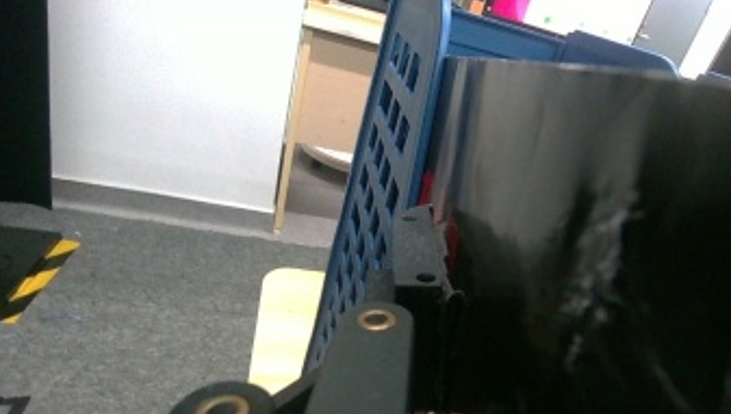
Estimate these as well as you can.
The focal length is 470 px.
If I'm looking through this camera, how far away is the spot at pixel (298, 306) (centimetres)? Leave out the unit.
41.7
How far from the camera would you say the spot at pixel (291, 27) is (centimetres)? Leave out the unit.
134.1
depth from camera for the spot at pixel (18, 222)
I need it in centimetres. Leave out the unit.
138.7
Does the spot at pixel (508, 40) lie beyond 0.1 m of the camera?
yes
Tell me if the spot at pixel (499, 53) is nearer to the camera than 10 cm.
no
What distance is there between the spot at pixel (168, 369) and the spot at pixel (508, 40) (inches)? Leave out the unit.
41.9
